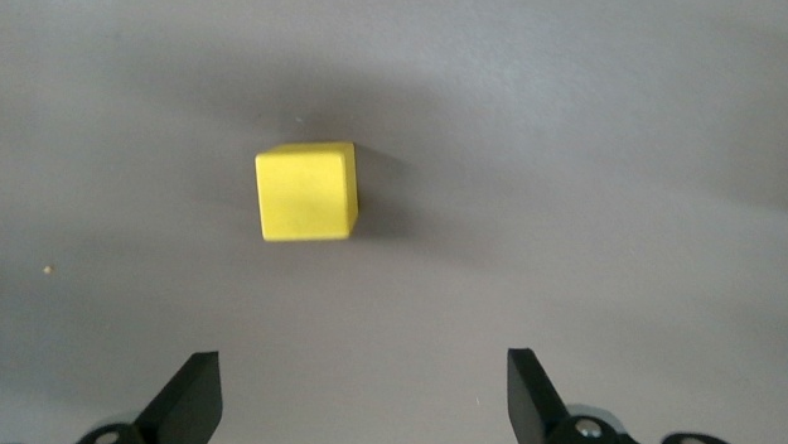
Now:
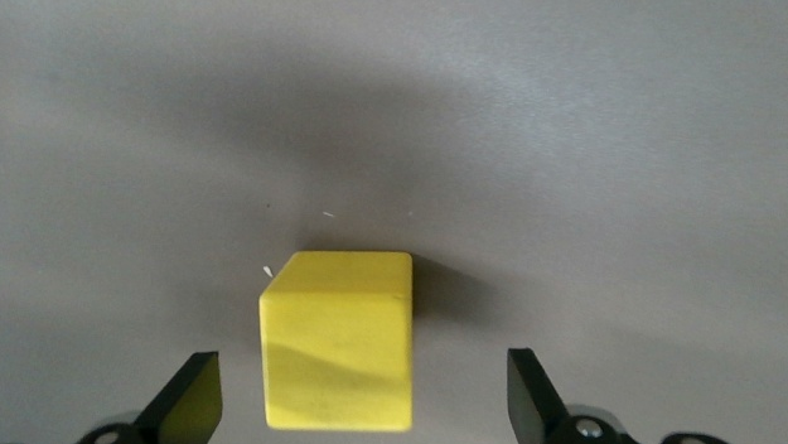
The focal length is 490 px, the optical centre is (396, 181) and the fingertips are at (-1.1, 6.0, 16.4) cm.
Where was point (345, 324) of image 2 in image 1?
[310, 171]
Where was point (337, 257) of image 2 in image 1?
[305, 143]
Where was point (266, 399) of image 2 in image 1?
[262, 221]
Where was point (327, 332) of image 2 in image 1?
[299, 178]
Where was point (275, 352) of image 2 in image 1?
[266, 192]
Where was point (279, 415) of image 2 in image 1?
[270, 230]
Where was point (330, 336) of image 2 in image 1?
[301, 180]
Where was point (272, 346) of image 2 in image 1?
[264, 187]
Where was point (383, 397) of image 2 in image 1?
[332, 216]
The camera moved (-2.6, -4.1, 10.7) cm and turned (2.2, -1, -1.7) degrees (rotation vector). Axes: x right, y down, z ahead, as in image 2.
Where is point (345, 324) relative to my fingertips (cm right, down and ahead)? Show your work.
In image 1: (310, 171)
Lens distortion: small
Corrected for the turn = (310, 171) rotated by (-2.2, 1, 1.7) degrees = (319, 187)
Disparity in y = 187 − 324 = -137 px
Pixels from centre = 187 − 181 = 6 px
Depth = (focal length × move down − pixels from centre × move ahead) ÷ disparity = (490 × (-4.1) − 6 × 10.7) ÷ (-137) = (-2009 − 64.2) ÷ (-137) = -2073.2 ÷ (-137) = 15.1 cm
Right of the camera = (x − centre x) × depth ÷ focal length = (345 − 396) × 15.1 ÷ 490 = -1.6 cm
Down from the camera = (y − centre y) × depth ÷ focal length = (324 − 181) × 15.1 ÷ 490 = 4.4 cm
From the fingertips = (right, down, depth) − fingertips = (-1.6, 4.4, 15.1) − (-1.1, 6.0, 16.4) = (-0.5, -1.6, -1.3) cm
Between the fingers? maybe
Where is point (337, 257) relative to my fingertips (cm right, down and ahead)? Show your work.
In image 1: (305, 143)
Lens distortion: small
Corrected for the turn = (305, 143) rotated by (-2.2, 1, 1.7) degrees = (315, 159)
Disparity in y = 159 − 257 = -98 px
Pixels from centre = 159 − 181 = -22 px
Depth = (focal length × move down − pixels from centre × move ahead) ÷ disparity = (490 × (-4.1) − (-22) × 10.7) ÷ (-98) = (-2009 − (-235.4)) ÷ (-98) = -1773.6 ÷ (-98) = 18.1 cm
Right of the camera = (x − centre x) × depth ÷ focal length = (337 − 396) × 18.1 ÷ 490 = -2.2 cm
Down from the camera = (y − centre y) × depth ÷ focal length = (257 − 181) × 18.1 ÷ 490 = 2.8 cm
From the fingertips = (right, down, depth) − fingertips = (-2.2, 2.8, 18.1) − (-1.1, 6.0, 16.4) = (-1.1, -3.2, 1.7) cm
Between the fingers? no
